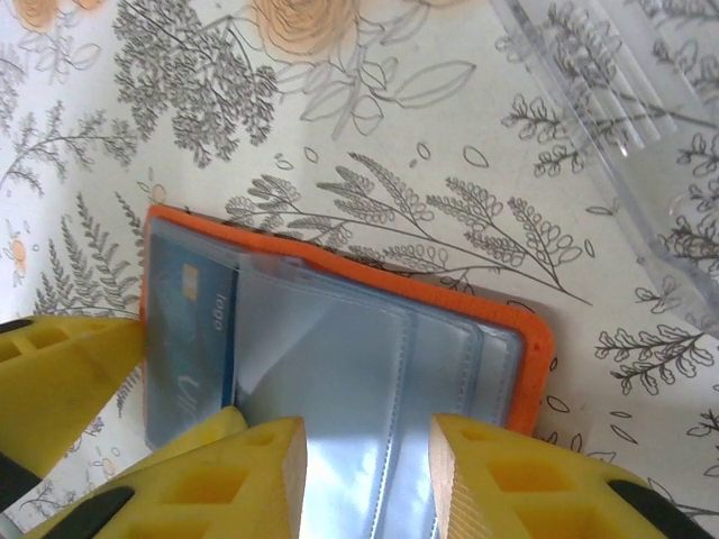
Query: How far away does the spot at pixel [599, 339] sit from the point where this was shot? Round it.
Result: 4 inches
Query: How far is the spot at pixel [355, 124] from where the picture was taken? Round it.
Result: 5 inches
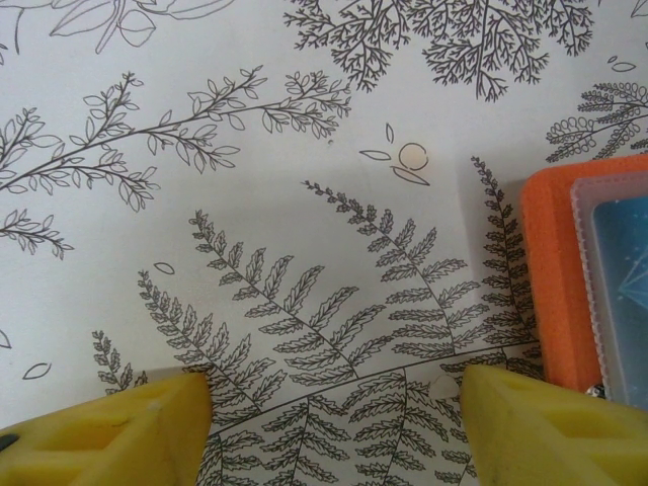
Query: How far away does the spot at pixel [155, 262] sit from the point where this was shot? Round it.
Result: 4 inches
Query: How far is the spot at pixel [191, 302] from where the picture was taken? Round it.
Result: 4 inches
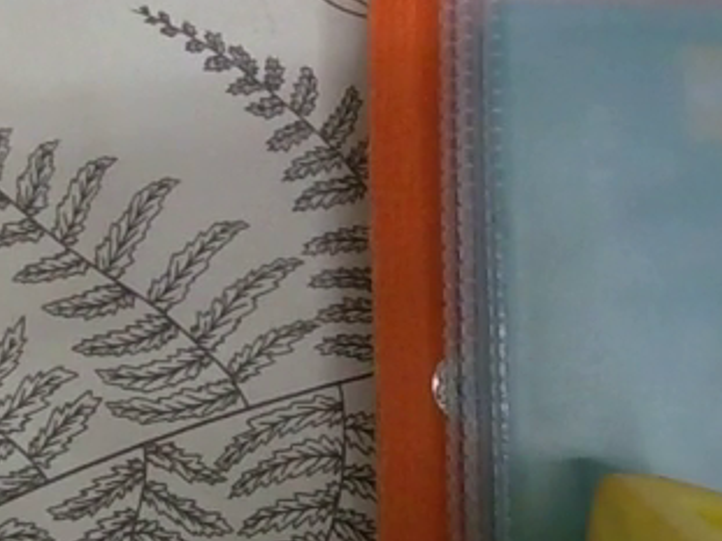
Query: How far away does the spot at pixel [639, 184] sit from the point where this was shot? Round it.
Result: 4 inches
Query: How far is the spot at pixel [77, 509] from where the picture was taken? Round it.
Result: 4 inches
